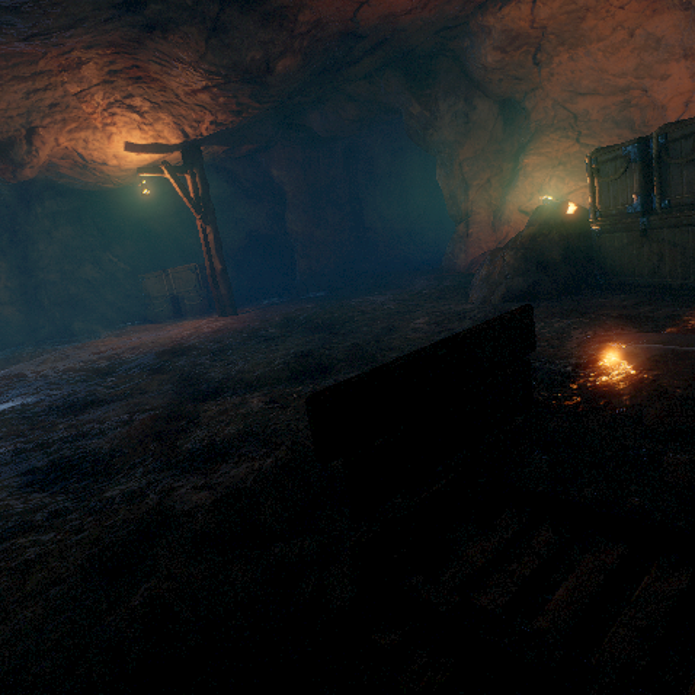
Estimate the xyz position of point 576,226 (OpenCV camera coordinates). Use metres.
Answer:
(3.37, -1.81, 7.11)

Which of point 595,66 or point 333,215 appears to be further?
point 333,215

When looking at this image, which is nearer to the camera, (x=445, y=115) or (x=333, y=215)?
(x=445, y=115)

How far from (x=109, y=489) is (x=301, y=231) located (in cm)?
1404

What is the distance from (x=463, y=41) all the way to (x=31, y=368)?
11182 mm

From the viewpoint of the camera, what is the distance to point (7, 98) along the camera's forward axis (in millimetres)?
8703

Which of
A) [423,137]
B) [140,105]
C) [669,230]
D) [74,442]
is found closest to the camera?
[74,442]

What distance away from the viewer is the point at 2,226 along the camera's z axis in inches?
630

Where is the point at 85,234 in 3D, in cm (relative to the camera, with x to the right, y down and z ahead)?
(-1037, -446, 1773)

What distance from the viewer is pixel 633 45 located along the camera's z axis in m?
8.47

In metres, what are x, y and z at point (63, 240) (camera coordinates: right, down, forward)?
(-11.13, -4.20, 17.53)

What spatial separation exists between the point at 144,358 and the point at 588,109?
10.0m

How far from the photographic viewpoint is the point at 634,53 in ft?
28.1

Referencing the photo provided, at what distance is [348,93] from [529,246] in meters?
7.25

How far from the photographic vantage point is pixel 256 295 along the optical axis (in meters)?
18.7

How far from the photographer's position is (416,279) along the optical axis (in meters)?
13.1

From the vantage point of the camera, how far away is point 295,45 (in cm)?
784

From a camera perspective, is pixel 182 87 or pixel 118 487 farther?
pixel 182 87

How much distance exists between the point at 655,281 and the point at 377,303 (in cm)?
485

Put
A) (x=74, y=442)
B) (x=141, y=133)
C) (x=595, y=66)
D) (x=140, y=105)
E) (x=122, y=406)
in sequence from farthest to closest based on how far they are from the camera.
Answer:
(x=141, y=133)
(x=140, y=105)
(x=595, y=66)
(x=122, y=406)
(x=74, y=442)

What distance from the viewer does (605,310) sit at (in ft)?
17.1

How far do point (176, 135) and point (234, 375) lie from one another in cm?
862

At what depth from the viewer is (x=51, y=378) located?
755cm
